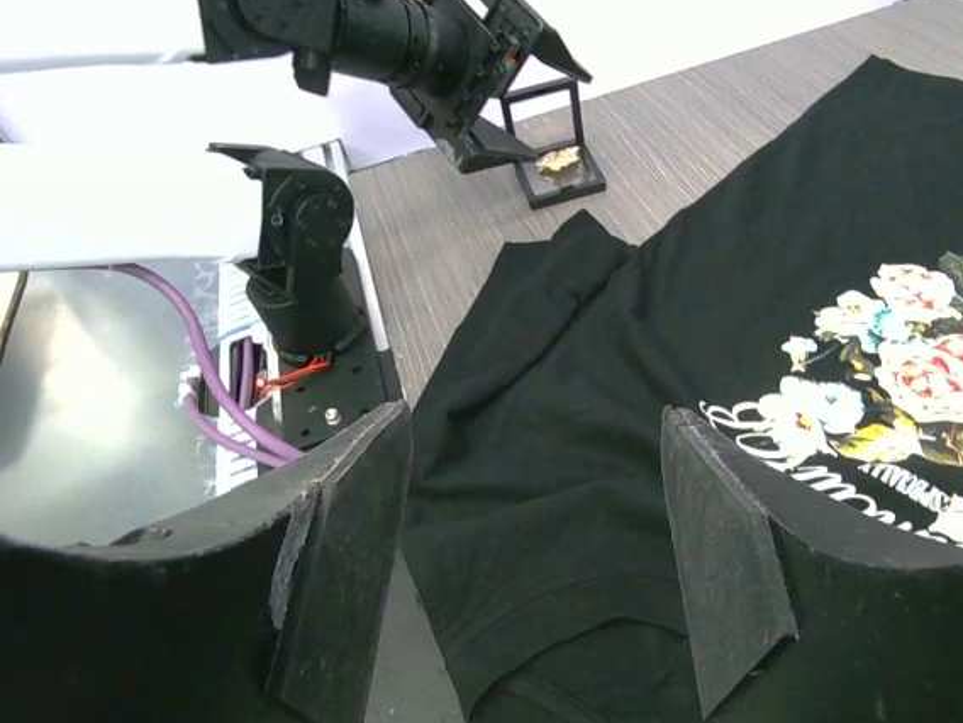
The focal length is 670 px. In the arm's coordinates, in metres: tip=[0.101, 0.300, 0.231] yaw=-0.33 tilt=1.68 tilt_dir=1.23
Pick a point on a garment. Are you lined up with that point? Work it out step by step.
Garment: pixel (853, 306)
Spot straight below the gripper: (613, 720)
Offset right in the picture ≈ 0.178 m
Offset up in the picture ≈ 0.243 m
Picture right, in the arm's axes = (cos(yaw), sin(yaw)) = (cos(-0.33), sin(-0.33)) = (0.946, -0.324)
Picture up, in the arm's axes = (-sin(yaw), cos(yaw)) = (0.324, 0.946)
Move = offset right × picture right + offset up × picture up = 0.178 × (0.946, -0.324) + 0.243 × (0.324, 0.946) = (0.247, 0.172) m
Goal = tip + move = (0.101, 0.300) + (0.247, 0.172) = (0.348, 0.472) m
Distance to move = √(0.247² + 0.172²) = 0.301 m
Lined up (within 0.02 m)? 0.301 ≥ 0.02, so no
